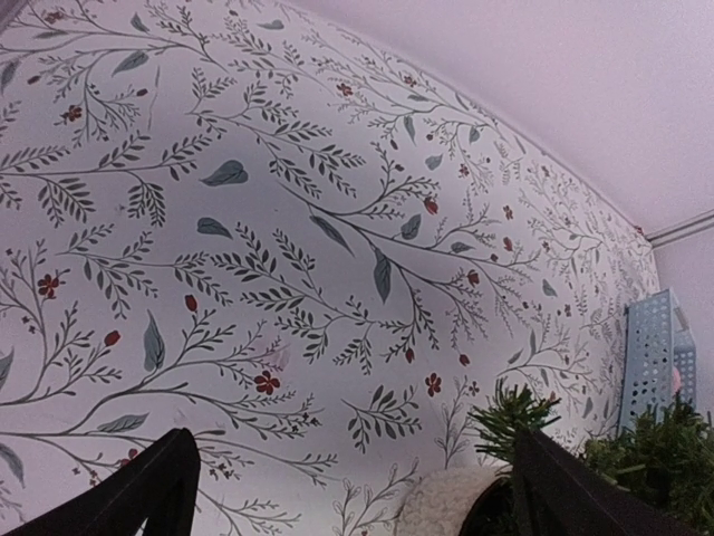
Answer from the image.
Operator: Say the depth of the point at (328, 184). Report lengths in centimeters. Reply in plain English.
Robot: 27.5 centimeters, roughly.
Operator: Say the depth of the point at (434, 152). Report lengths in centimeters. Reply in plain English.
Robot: 34.9 centimeters, roughly.
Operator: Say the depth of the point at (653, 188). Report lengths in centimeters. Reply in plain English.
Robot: 56.3 centimeters, roughly.
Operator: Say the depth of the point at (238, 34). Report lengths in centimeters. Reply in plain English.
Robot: 27.2 centimeters, roughly.
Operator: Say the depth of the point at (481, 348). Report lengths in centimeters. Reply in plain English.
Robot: 30.9 centimeters, roughly.
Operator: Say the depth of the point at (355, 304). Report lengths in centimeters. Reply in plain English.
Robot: 25.8 centimeters, roughly.
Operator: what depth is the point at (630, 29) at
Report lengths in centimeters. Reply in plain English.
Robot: It's 29.4 centimeters away.
